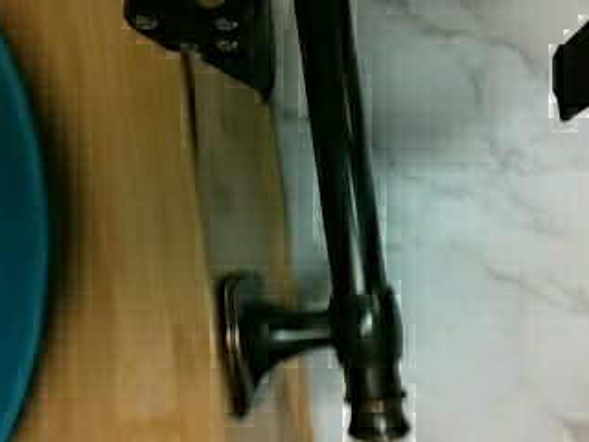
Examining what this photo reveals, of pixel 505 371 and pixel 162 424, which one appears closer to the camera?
pixel 162 424

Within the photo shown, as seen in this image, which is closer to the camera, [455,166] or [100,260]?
[100,260]

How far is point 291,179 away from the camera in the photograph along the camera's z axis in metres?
0.31

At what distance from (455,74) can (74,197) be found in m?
0.20

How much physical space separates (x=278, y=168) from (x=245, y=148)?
0.05m

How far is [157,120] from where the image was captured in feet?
0.62

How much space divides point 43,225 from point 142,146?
0.131ft

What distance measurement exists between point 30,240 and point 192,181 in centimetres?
5.3

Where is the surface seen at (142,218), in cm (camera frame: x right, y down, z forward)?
(-5.1, -0.1, 19.1)

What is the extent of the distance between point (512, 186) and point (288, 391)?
0.504ft

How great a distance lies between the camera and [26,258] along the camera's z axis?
7.12 inches

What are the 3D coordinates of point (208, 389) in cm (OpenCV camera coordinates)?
(-2.8, 5.6, 18.9)

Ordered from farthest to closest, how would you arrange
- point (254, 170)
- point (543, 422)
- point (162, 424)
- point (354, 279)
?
point (543, 422) → point (254, 170) → point (354, 279) → point (162, 424)

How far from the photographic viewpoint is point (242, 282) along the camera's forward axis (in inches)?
8.83

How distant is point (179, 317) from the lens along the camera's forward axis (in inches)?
7.46

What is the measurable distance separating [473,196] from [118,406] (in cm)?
19.7

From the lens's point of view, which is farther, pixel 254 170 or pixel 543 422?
pixel 543 422

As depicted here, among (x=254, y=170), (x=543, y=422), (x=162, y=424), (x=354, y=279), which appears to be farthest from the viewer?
(x=543, y=422)

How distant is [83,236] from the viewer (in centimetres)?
19.5

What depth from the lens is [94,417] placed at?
19.6cm

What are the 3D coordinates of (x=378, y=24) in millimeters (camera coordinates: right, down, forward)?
(44, -104, 301)

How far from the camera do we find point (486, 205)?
293 mm

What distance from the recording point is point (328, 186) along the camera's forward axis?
21.9 cm
